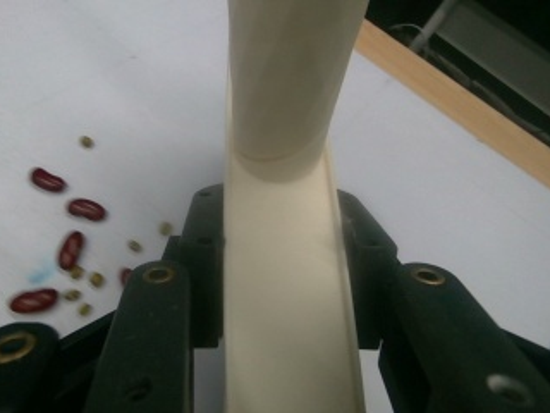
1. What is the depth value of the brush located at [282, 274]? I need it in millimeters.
~82 mm.
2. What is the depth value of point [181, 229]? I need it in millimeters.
~166 mm.
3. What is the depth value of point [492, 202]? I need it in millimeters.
~257 mm.
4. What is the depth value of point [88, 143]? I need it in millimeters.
~171 mm.
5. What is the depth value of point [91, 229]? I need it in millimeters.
~150 mm.
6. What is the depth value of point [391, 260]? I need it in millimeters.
~81 mm.
